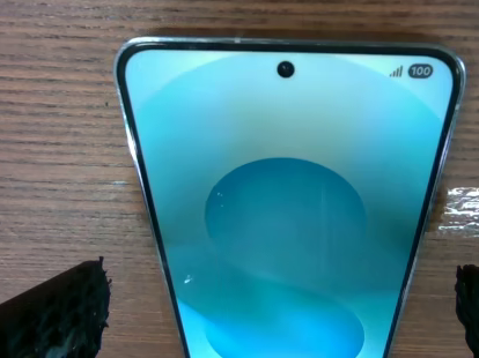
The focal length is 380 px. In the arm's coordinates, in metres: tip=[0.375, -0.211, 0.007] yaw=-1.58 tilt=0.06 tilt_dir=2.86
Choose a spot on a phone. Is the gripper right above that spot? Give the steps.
Phone: pixel (290, 132)
Where the gripper would land: (287, 257)
Offset right in the picture ≈ 0.000 m
Offset up in the picture ≈ 0.039 m
Picture right, in the arm's axes = (cos(yaw), sin(yaw)) = (cos(-1.58), sin(-1.58)) = (-0.009, -1.000)
Picture up, in the arm's axes = (-sin(yaw), cos(yaw)) = (1.000, -0.009)
Move = offset right × picture right + offset up × picture up = 0.000 × (-0.009, -1.000) + 0.039 × (1.000, -0.009) = (0.039, 0.000) m
Target = tip + move = (0.375, -0.211) + (0.039, 0.000) = (0.414, -0.211) m
Distance to move = √(0.039² + 0.000²) = 0.039 m
Lined up (within 0.02 m)? 0.039 ≥ 0.02, so no
